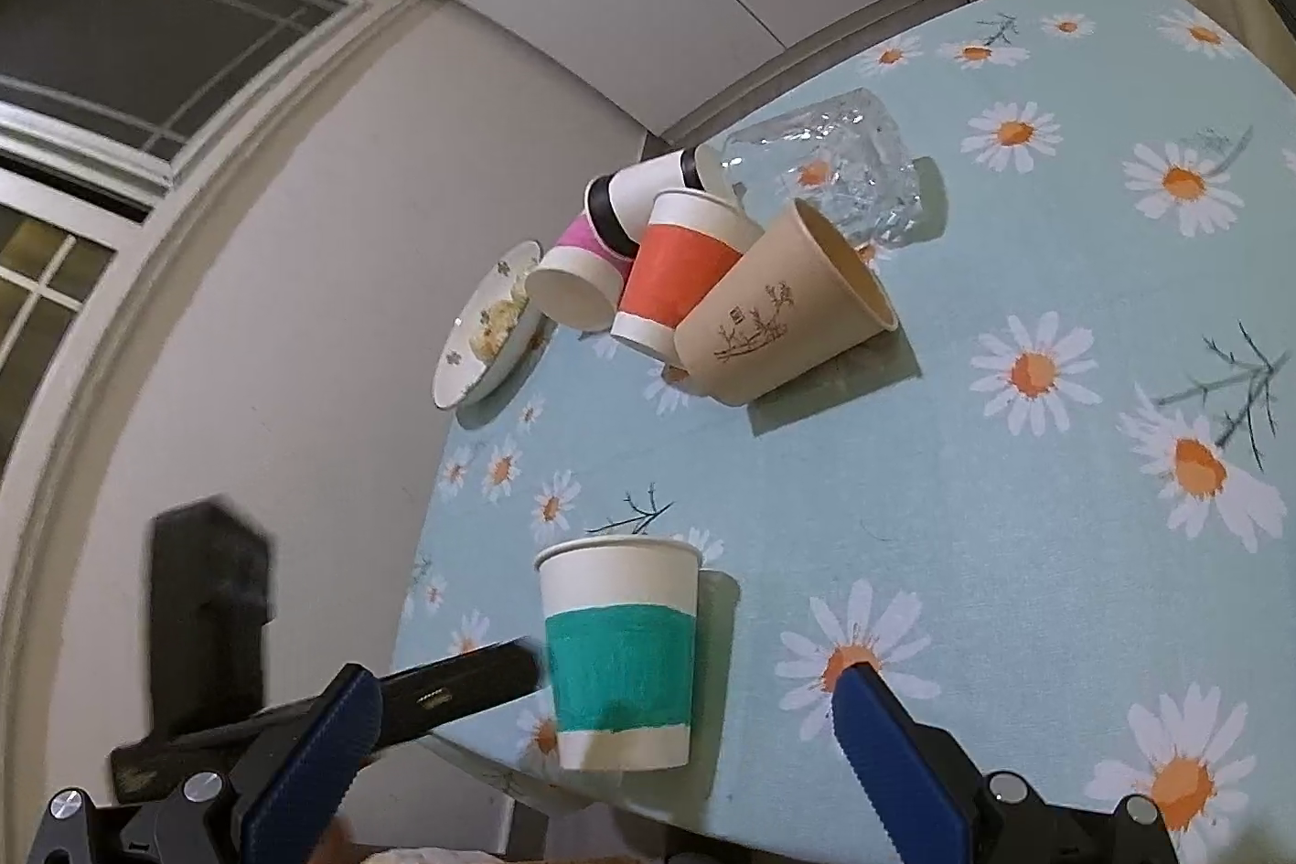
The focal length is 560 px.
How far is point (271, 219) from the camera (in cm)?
73.0
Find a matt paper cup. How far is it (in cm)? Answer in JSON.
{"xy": [698, 233], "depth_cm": 26.6}
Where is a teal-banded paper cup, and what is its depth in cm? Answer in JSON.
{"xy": [616, 596], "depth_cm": 21.3}
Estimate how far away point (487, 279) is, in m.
0.63
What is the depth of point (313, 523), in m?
0.75
